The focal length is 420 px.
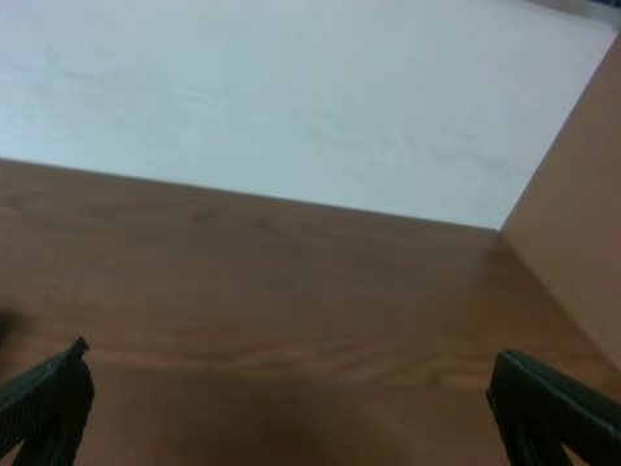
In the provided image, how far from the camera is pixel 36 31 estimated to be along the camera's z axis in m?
0.512

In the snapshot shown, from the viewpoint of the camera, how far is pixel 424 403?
1.428 ft

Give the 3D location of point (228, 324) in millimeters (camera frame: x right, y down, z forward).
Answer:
(-90, 99, 452)

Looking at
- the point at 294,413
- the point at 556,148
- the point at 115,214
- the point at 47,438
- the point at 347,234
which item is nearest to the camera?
the point at 47,438

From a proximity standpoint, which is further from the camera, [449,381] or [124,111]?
[124,111]

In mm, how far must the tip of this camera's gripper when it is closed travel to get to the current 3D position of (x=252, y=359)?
344

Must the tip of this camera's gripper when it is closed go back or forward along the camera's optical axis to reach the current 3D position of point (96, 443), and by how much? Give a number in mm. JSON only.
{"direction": "forward", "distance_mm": 221}

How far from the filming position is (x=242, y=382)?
0.398 m

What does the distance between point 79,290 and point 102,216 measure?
0.456 ft

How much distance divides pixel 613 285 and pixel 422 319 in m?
0.276

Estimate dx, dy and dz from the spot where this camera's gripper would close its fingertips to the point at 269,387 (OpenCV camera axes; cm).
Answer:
(-3.4, 11.3, 30.6)

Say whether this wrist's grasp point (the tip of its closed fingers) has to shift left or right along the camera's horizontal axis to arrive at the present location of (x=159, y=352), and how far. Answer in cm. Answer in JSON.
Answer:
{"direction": "left", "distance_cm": 14.1}

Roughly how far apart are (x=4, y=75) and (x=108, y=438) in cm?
49.5

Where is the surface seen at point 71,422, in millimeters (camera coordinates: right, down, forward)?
(-51, 40, 86)

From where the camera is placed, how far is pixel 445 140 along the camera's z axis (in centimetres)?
69.3

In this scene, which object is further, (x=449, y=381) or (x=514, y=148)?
(x=514, y=148)

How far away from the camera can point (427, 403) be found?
1.430 ft

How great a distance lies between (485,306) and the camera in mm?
603

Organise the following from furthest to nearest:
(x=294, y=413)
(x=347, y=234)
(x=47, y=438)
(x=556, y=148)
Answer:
1. (x=556, y=148)
2. (x=347, y=234)
3. (x=294, y=413)
4. (x=47, y=438)

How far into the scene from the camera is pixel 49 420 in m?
0.077

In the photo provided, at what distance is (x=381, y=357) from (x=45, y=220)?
1.443 feet

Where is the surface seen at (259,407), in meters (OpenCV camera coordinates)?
(-0.047, 0.159, 0.381)

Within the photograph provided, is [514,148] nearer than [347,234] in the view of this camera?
No

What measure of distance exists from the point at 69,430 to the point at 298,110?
0.586m

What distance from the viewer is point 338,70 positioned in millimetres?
602

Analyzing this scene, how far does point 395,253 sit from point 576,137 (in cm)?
34.2

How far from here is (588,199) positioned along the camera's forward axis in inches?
25.36
